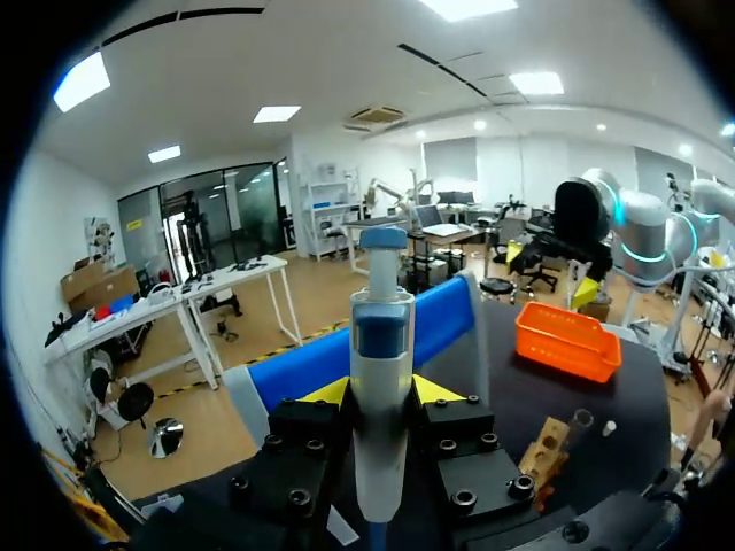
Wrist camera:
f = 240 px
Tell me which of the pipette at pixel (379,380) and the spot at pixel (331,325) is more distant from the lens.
spot at pixel (331,325)
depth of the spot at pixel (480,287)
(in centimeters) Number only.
197.0
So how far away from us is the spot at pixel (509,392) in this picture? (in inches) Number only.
16.5
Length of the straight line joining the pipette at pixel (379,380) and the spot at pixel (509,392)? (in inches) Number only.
18.2
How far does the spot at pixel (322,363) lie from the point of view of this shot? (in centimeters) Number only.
18.4
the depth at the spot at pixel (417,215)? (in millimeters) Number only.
2237
